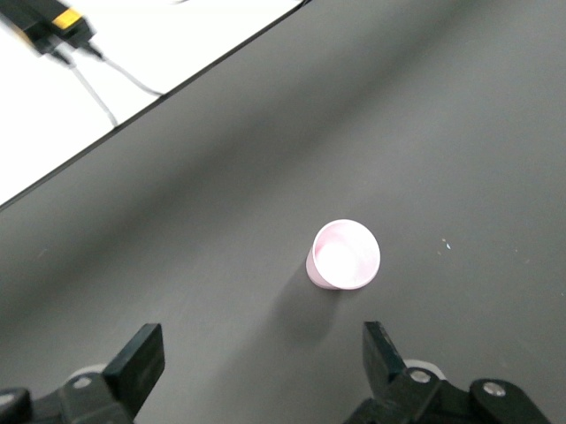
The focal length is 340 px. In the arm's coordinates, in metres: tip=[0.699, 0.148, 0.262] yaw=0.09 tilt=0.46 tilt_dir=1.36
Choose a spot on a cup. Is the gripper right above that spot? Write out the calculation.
Cup: pixel (345, 256)
Going straight down, the gripper lands at: (247, 342)
Gap right in the picture ≈ 0.120 m
Gap up in the picture ≈ 0.101 m
Picture right, in the arm's axes = (cos(yaw), sin(yaw)) = (cos(0.09), sin(0.09)) = (0.996, 0.090)
Picture up, in the arm's axes = (-sin(yaw), cos(yaw)) = (-0.090, 0.996)
Move = gap right · picture right + gap up · picture up = 0.120 · (0.996, 0.090) + 0.101 · (-0.090, 0.996) = (0.110, 0.111) m
New position = tip + move = (0.699, 0.148) + (0.110, 0.111) = (0.809, 0.259) m
Length of the move = √(0.110² + 0.111²) = 0.156 m
Lined up (within 0.02 m)? 0.156 ≥ 0.02, so no
